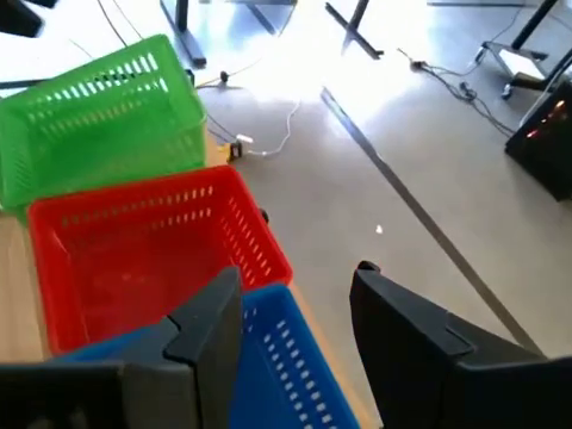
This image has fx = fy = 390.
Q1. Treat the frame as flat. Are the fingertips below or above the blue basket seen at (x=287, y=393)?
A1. above

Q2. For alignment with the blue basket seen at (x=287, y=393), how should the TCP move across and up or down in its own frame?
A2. 0.2 inches right, 6.1 inches down

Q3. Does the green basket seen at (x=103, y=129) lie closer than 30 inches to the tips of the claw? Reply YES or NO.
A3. YES

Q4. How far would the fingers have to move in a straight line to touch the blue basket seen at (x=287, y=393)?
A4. 7.6 inches

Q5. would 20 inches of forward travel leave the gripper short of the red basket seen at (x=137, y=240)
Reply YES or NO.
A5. NO

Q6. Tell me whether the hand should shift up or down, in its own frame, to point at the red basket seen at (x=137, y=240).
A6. down

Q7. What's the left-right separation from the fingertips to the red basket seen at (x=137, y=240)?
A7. 4.8 inches left

